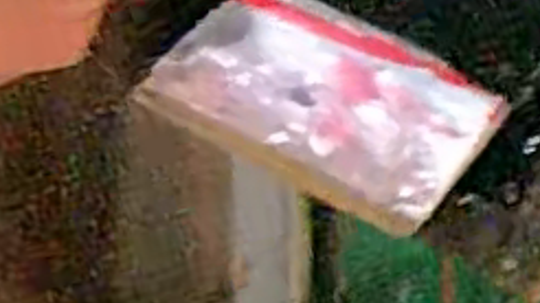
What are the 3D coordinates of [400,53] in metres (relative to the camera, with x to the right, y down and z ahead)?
(0.056, -0.042, 0.542)

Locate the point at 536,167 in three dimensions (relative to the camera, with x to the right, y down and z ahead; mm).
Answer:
(108, 7, 512)

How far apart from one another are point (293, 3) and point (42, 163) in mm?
135

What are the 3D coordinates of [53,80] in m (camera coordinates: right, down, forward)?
(-0.096, -0.032, 0.567)

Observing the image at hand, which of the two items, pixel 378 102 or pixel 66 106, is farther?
pixel 66 106

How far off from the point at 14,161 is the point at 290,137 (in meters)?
0.147

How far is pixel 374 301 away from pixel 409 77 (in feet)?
0.643

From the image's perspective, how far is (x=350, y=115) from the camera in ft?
1.680

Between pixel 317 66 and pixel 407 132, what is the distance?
0.050 metres

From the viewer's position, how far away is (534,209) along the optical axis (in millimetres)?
508

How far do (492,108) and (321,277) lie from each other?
0.205 metres

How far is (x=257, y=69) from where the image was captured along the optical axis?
0.523 meters

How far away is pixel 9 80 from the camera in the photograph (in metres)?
0.559

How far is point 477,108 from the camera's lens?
52.2 cm

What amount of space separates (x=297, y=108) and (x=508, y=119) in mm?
91

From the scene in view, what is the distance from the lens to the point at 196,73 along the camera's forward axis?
0.517 meters

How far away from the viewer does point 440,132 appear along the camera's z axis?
0.507 meters

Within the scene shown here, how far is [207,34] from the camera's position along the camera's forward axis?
1.740 ft

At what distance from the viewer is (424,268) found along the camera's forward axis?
26.68 inches
